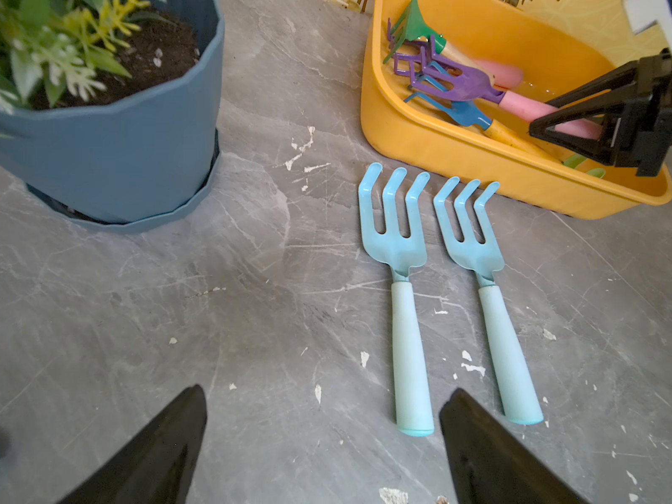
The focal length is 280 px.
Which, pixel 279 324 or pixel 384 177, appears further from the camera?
pixel 384 177

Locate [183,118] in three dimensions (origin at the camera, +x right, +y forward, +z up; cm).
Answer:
(-7.3, 12.9, 6.0)

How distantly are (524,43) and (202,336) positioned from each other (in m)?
0.532

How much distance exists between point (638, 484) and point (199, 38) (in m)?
0.470

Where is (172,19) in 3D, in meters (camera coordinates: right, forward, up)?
(-0.099, 0.161, 0.131)

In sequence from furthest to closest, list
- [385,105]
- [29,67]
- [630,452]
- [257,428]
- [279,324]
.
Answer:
[630,452] → [385,105] → [279,324] → [257,428] → [29,67]

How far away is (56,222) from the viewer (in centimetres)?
18.6

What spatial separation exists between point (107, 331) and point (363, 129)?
0.272m

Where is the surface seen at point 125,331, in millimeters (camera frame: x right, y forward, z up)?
(-140, 179, -49)

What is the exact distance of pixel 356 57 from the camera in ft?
1.159

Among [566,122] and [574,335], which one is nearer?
[566,122]

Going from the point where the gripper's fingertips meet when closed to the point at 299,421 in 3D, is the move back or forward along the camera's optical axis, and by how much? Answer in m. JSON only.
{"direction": "forward", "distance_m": 0.099}

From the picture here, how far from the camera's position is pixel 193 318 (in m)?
0.195

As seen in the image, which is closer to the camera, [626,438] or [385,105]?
[385,105]

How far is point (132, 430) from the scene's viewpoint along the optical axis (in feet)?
0.538

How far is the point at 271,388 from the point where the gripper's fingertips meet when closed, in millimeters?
115

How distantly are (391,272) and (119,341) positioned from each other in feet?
0.694

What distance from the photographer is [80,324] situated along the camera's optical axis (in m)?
0.172

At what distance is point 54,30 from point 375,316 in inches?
9.09

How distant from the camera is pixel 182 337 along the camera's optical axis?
189 mm

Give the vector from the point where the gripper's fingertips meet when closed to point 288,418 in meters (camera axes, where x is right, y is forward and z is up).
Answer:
(-0.027, 0.097, -0.059)

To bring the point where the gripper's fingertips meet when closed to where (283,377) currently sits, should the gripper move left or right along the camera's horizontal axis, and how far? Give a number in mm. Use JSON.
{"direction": "left", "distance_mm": 32}

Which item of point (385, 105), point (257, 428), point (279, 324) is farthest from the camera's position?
point (385, 105)

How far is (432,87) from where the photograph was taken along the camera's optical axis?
12.51 inches

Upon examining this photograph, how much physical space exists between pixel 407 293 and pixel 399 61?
10.78 inches

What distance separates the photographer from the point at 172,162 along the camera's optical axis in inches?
5.90

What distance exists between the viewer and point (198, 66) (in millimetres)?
118
